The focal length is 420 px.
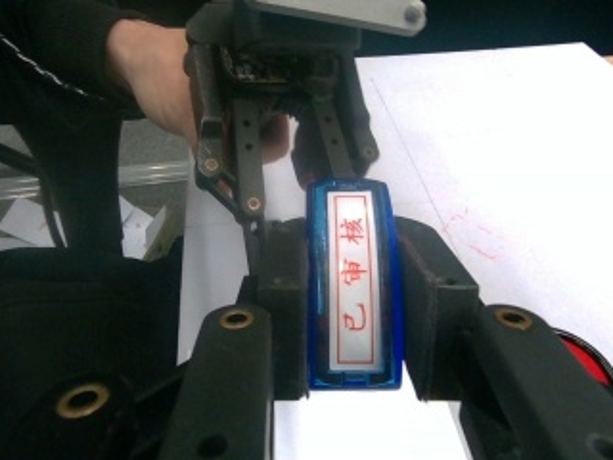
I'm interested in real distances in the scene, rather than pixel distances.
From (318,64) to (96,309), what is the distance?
0.726ft

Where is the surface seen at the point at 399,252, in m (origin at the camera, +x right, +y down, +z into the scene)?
(0.021, 0.005, 0.092)

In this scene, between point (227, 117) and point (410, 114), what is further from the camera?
point (410, 114)

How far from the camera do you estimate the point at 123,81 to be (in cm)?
24.1

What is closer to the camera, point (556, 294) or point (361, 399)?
point (361, 399)

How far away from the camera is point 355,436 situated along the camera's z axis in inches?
8.79

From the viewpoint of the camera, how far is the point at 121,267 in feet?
1.203

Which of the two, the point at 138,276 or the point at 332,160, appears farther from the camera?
the point at 138,276

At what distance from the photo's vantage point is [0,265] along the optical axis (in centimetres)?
35.4

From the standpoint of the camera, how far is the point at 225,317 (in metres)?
0.072

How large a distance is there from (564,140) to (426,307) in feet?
1.322

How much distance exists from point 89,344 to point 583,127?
1.542ft

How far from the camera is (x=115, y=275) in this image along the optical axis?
354 millimetres

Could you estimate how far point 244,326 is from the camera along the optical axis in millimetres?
69

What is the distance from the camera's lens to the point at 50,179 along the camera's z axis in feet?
1.404

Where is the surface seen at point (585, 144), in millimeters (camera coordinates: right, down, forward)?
(266, -81, 390)

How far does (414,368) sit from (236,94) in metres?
0.139
